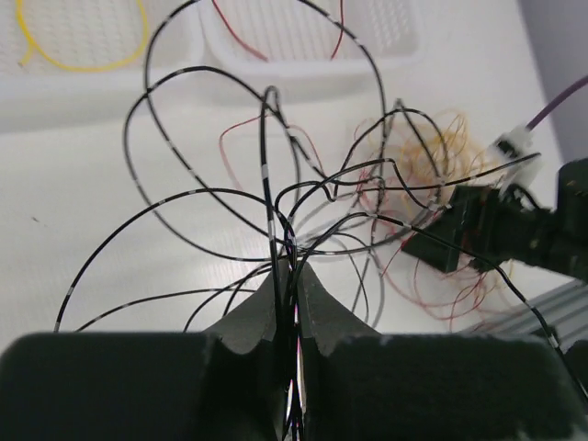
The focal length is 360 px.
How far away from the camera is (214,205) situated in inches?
16.43

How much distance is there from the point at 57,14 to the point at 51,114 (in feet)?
0.353

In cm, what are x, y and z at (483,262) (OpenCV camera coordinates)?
(22.3, 3.6, 39.2)

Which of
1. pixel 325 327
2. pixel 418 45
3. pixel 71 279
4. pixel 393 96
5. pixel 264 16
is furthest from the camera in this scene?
pixel 393 96

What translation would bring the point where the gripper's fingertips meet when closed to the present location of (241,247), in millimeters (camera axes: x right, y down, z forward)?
(-49, 4, 273)

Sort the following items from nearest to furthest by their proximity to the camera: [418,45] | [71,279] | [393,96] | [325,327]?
[325,327]
[71,279]
[418,45]
[393,96]

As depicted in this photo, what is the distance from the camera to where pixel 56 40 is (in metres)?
0.376

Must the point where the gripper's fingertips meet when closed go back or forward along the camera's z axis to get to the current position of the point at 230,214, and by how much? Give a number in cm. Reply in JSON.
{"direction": "forward", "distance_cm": 27.3}

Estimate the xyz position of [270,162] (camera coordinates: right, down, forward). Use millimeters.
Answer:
(-17, -83, 444)

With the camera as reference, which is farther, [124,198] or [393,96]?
[393,96]

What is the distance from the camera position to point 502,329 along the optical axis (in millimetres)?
534

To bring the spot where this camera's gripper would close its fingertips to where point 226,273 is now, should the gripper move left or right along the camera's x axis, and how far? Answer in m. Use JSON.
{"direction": "left", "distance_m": 0.065}

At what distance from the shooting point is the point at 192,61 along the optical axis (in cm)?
40.5

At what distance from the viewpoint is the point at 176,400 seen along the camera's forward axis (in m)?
0.033

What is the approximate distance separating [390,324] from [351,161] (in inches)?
8.86

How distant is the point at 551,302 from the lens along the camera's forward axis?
57.4 cm

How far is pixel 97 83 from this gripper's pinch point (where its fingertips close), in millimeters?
250

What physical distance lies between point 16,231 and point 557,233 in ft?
1.730

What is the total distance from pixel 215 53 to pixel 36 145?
20.8cm

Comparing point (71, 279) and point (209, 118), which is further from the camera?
point (209, 118)

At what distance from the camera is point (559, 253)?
333 mm

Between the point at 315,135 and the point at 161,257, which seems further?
the point at 315,135

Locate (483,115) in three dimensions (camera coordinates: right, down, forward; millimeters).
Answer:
(323, -185, 566)

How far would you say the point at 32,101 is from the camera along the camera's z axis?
1.212 ft

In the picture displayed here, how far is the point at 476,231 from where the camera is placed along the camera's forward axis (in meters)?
0.382

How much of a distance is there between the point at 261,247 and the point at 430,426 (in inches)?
15.91

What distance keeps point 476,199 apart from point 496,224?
36 millimetres
